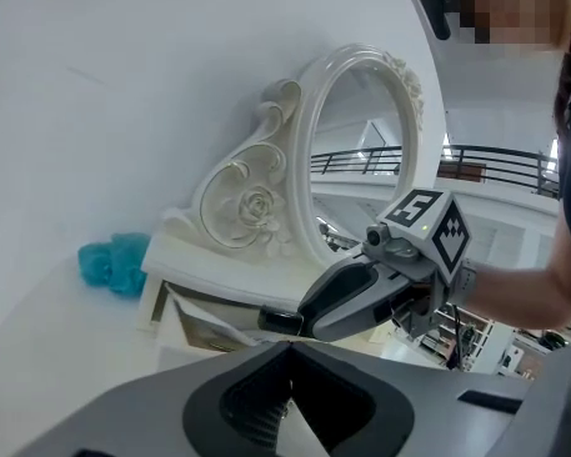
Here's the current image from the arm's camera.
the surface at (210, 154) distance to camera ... 298mm
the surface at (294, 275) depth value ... 400mm
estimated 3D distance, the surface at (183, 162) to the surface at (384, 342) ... 714mm
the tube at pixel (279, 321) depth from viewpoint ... 159mm
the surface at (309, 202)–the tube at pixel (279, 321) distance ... 251mm
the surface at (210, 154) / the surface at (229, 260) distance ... 180mm
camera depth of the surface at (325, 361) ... 74mm
